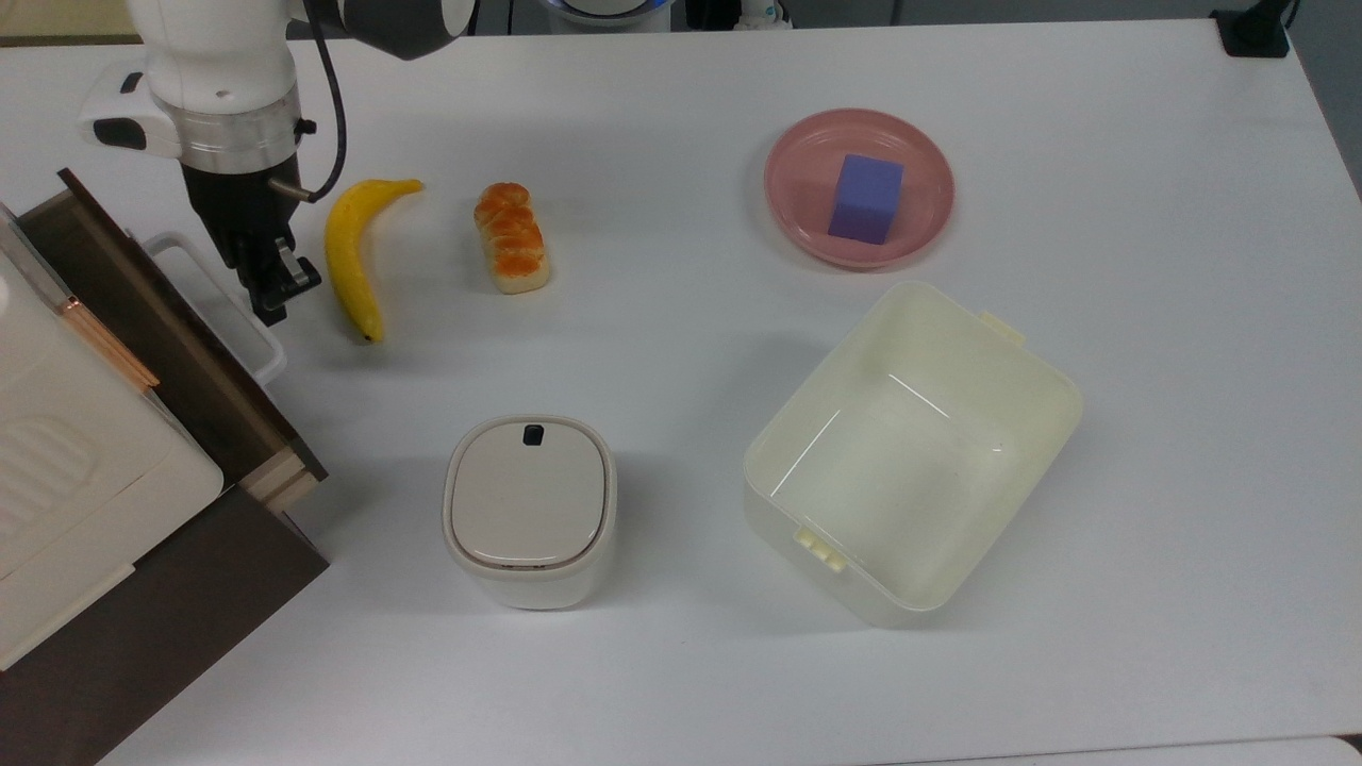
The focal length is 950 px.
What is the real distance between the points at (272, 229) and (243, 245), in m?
0.03
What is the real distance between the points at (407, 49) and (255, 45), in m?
0.10
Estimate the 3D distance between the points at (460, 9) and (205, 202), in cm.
21.6
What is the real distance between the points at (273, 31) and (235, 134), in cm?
7.0
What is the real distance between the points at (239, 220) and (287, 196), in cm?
3.6
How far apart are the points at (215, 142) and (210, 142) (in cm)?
0.3
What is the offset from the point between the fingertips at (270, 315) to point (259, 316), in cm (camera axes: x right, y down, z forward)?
-0.3, 0.2, -1.4
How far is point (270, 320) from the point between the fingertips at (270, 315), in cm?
1.6
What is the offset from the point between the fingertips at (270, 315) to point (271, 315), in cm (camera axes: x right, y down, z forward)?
0.9, 0.1, -1.9
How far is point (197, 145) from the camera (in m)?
0.59
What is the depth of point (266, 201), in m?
0.64
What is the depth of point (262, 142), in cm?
60.1
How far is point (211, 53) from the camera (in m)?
0.54
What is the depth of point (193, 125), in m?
0.58
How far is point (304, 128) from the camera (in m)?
0.63
